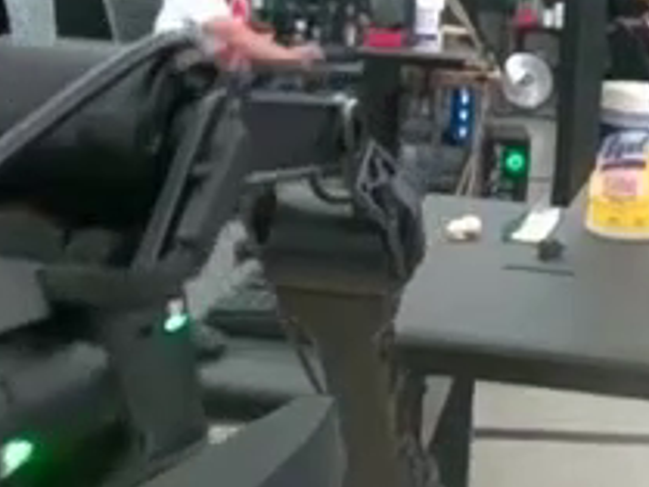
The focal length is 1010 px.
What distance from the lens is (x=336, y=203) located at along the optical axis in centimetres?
53.6

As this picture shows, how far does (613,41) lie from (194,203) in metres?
1.142

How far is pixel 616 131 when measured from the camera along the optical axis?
52.90 inches

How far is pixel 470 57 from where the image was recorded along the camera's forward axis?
3.933 m

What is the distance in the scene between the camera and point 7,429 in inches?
9.54

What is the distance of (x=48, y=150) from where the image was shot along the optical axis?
0.985ft

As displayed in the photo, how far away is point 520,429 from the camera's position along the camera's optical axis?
117.66 inches

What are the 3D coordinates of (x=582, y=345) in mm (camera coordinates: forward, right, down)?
(1005, 265, 105)

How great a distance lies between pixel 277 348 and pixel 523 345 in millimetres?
307

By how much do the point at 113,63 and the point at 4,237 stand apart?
2.16 inches

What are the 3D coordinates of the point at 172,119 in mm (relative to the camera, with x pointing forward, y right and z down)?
(301, -41, -35)

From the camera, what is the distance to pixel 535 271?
1.218 meters

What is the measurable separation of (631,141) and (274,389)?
1.992ft

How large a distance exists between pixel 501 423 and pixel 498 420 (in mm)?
24

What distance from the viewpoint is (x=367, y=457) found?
0.669 meters

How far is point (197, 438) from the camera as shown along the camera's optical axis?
32.4 centimetres

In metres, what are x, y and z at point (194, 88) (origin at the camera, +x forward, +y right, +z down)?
(0.308, -0.036, -0.045)
